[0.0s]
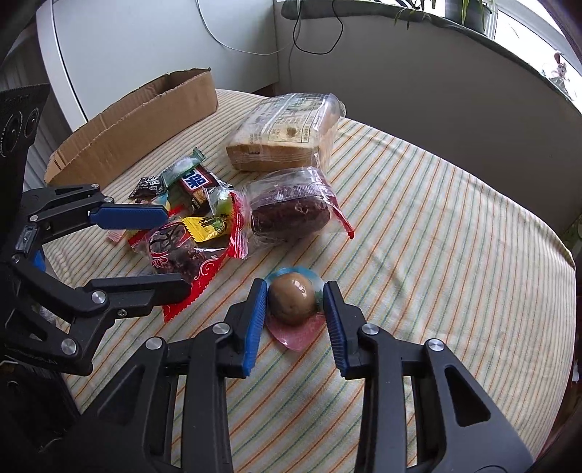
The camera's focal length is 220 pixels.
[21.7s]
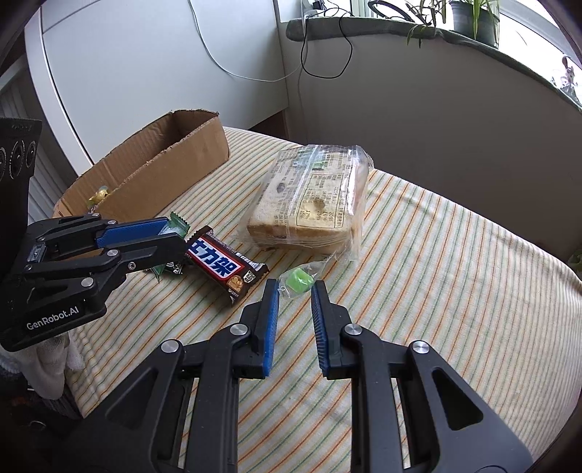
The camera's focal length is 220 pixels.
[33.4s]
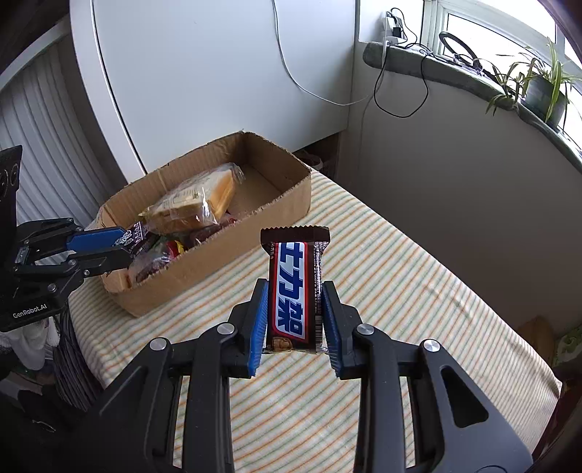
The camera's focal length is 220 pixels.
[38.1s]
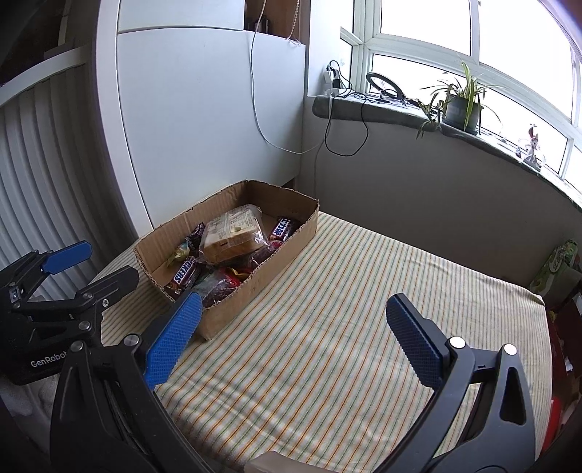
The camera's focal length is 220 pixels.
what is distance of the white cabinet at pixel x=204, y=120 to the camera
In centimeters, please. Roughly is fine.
41 centimetres
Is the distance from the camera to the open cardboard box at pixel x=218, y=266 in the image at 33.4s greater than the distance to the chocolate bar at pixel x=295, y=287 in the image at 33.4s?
Yes
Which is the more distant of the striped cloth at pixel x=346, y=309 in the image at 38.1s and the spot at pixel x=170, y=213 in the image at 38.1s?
The spot at pixel x=170, y=213 in the image at 38.1s
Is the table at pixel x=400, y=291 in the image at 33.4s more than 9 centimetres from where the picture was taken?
Yes
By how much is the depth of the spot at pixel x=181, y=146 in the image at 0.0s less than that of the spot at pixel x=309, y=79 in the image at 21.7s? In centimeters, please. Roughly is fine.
34 centimetres
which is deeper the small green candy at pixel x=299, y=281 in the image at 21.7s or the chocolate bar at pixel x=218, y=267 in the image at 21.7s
The chocolate bar
